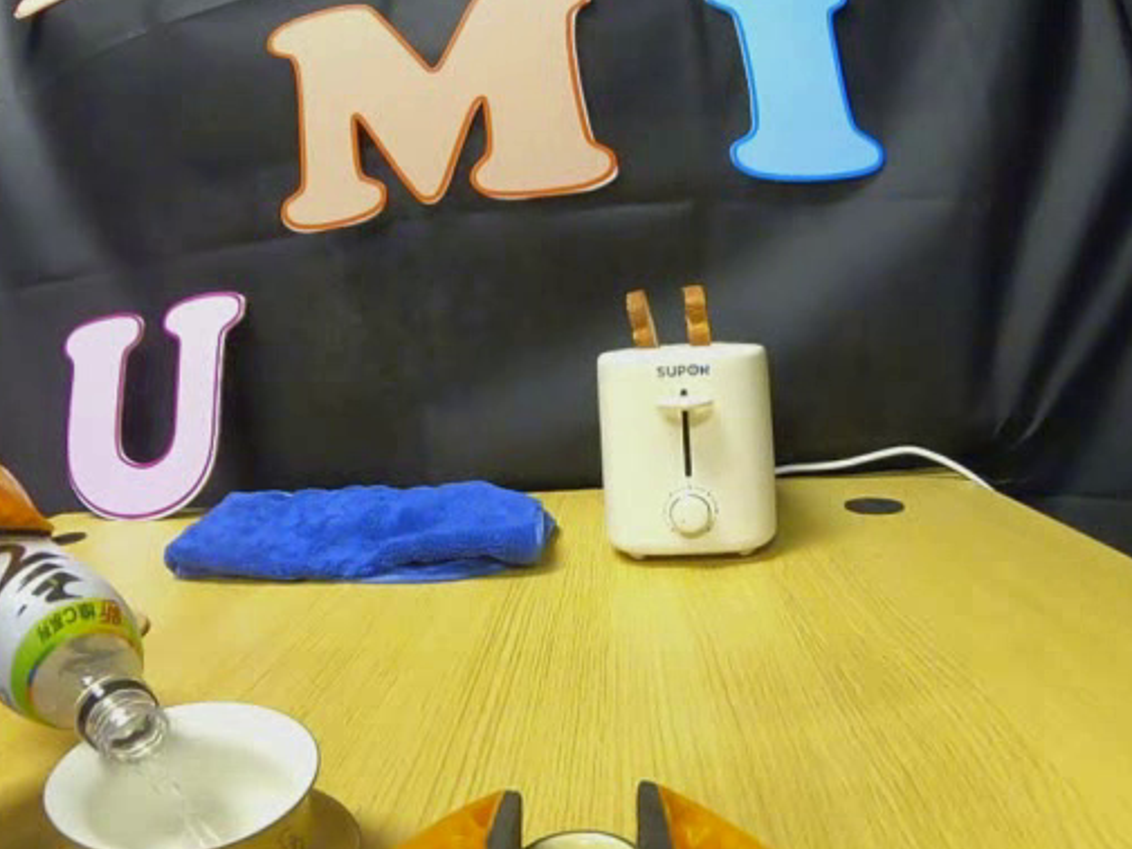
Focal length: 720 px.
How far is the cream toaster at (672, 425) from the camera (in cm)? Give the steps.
Real size ~ 12.9 cm
Endpoints: (600, 429), (770, 420)
Apparent size = sqrt((770 - 600)**2 + (429 - 420)**2) = 170 px
Distance from the camera = focal length * real size / apparent size = 720 * 12.9 / 170 = 54.6 cm
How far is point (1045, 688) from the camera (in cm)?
28.5
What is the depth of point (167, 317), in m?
0.79
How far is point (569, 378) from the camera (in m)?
0.78
